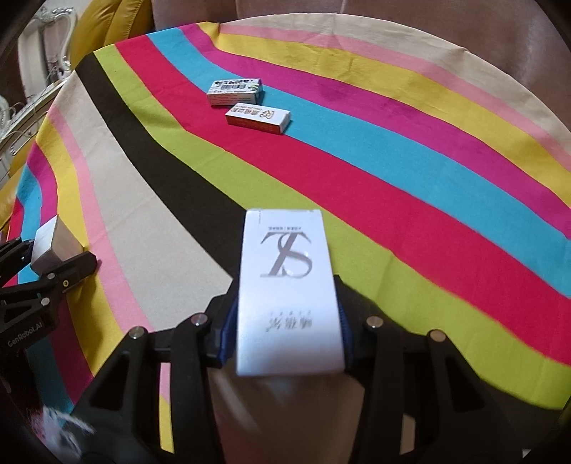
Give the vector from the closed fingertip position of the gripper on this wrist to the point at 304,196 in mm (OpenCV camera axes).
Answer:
(11, -57, 31)

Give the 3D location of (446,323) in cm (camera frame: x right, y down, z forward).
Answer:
(9.7, 6.0, 9.9)

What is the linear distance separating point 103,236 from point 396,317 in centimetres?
21.5

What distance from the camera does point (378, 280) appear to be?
0.392ft

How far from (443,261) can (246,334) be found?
0.134 metres

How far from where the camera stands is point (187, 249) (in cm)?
12.9

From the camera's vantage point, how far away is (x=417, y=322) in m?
0.101

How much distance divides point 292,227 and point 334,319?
4.9cm

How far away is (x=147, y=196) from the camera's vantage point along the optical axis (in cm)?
15.8

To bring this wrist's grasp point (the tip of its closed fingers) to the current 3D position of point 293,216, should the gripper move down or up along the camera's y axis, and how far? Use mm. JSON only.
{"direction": "up", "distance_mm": 41}

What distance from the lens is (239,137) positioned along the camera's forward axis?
21.4 centimetres

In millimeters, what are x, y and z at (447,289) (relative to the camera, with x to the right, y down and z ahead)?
(104, 43, 112)

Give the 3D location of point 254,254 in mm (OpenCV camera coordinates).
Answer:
(-15, 14, 99)

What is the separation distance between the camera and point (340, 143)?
198 mm

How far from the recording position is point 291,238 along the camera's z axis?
10.5cm

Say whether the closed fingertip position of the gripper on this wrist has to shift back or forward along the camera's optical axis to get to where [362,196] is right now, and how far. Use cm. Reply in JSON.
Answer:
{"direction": "forward", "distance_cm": 3.3}

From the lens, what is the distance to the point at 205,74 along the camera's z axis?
27.2cm

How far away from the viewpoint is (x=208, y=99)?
259 millimetres

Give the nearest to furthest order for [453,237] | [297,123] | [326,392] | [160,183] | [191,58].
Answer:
1. [326,392]
2. [453,237]
3. [160,183]
4. [297,123]
5. [191,58]

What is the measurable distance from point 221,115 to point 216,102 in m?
0.029

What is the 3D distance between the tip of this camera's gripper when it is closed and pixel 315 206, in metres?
0.058

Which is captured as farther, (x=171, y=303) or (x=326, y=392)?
(x=171, y=303)

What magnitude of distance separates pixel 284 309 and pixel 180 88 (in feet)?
1.077

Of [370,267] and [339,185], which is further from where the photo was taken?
[339,185]

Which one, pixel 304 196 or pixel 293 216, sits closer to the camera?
pixel 293 216

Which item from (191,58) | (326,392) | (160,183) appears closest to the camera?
(326,392)

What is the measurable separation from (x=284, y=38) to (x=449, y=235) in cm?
30.7
